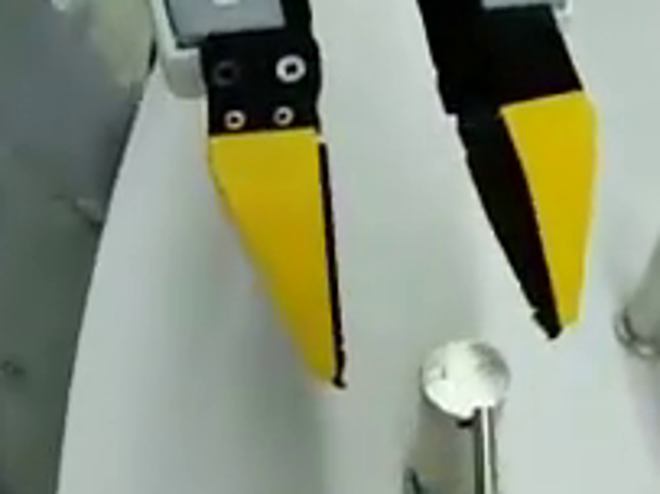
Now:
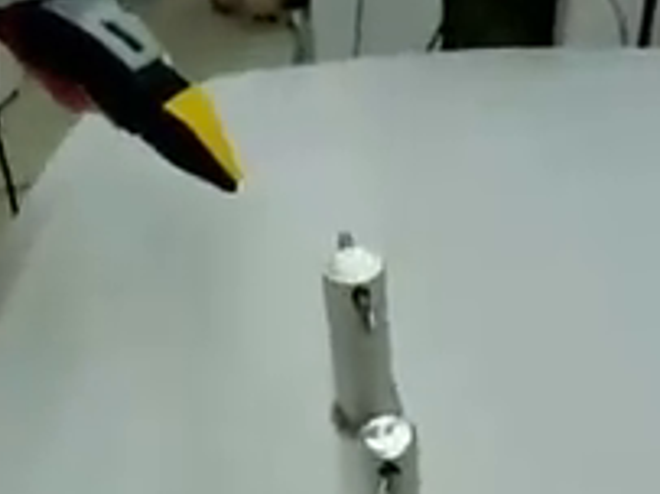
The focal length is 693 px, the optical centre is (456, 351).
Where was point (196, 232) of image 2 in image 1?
[407, 81]
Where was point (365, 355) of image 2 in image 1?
out of view
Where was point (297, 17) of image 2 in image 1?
out of view
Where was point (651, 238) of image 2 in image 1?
out of view
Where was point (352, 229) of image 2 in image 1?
hidden
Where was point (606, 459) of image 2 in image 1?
out of view
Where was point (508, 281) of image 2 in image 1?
out of view
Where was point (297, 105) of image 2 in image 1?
out of view
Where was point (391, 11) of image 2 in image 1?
out of view
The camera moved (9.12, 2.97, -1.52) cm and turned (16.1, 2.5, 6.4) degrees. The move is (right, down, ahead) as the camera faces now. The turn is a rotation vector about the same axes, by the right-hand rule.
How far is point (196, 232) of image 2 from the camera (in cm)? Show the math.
Same point in image 1: (407, 81)
Lens distortion: too large to triangulate
Depth ~ 34.4 cm
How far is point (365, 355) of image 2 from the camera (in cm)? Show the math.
Same point in image 1: out of view, so can't triangulate
Depth ~ 21.7 cm
